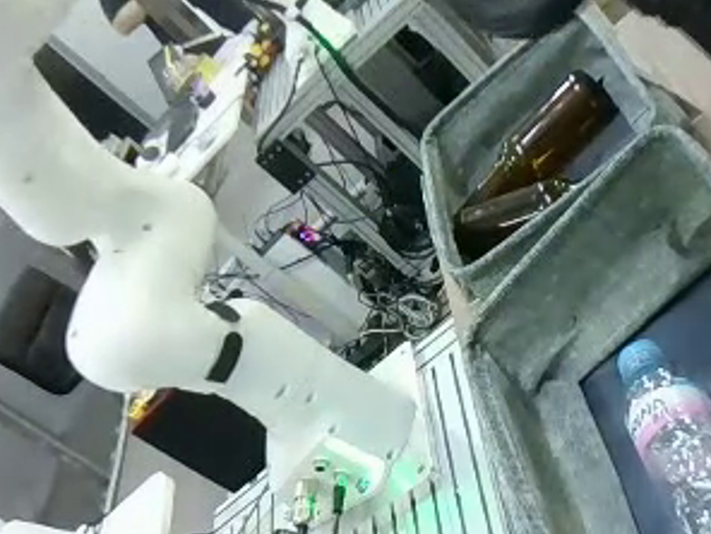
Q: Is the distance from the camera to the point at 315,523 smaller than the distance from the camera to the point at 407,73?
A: Yes
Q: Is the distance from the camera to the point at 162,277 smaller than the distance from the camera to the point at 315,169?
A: Yes
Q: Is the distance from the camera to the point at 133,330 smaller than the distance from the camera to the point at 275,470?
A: Yes
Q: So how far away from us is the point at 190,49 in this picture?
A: Around 3045 mm
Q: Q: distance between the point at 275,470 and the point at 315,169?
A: Around 1497 mm
